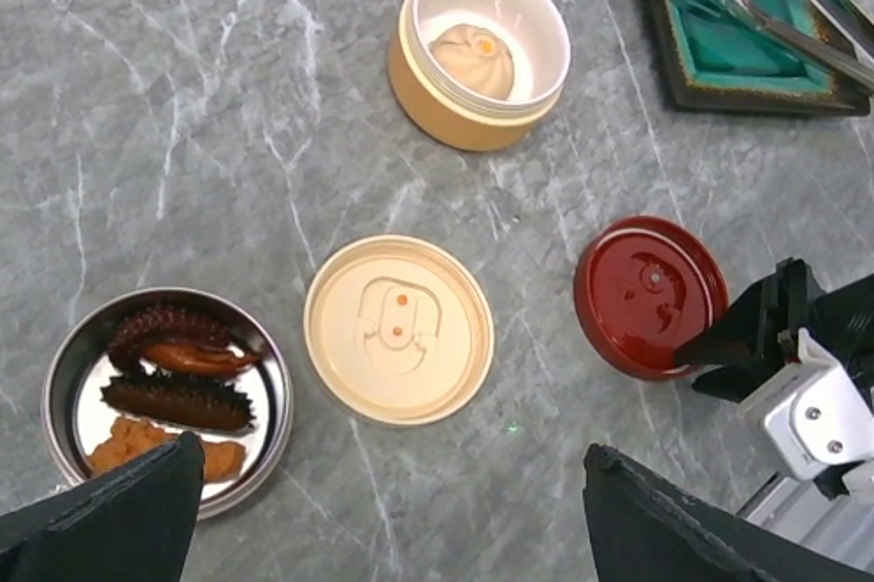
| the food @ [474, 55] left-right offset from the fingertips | Right: 3.7 cm |
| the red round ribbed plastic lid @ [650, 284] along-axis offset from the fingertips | 28.0 cm |
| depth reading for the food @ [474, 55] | 43.4 cm |
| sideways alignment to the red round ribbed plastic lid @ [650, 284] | Right: 16.6 cm |
